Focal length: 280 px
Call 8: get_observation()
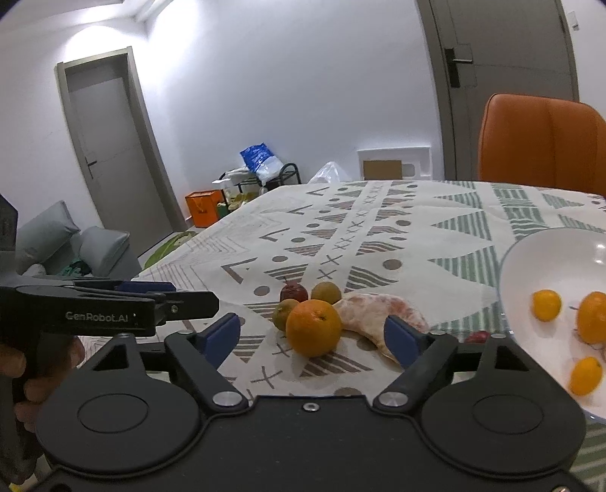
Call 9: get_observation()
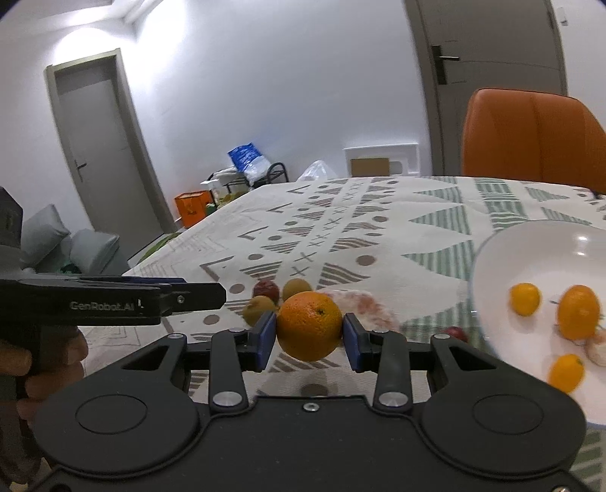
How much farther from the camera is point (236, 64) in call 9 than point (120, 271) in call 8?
341 millimeters
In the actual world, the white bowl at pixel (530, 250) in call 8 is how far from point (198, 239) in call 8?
462 millimeters
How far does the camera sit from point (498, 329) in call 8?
173 millimeters
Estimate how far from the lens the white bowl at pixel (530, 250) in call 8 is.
193 millimeters
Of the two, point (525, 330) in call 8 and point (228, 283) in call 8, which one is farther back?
point (228, 283) in call 8
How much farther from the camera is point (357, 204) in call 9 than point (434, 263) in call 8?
147 millimeters
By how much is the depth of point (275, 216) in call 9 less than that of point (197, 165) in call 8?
2007 millimeters
